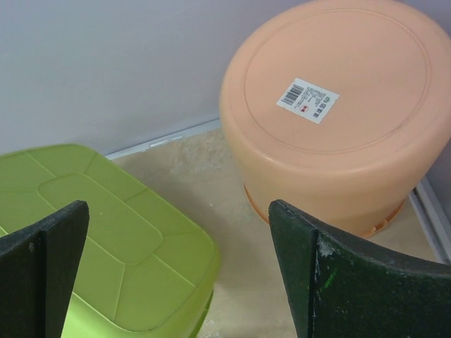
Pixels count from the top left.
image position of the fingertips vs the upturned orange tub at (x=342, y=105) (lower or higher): lower
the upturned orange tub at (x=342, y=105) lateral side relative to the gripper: right
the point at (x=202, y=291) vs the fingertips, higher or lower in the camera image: lower
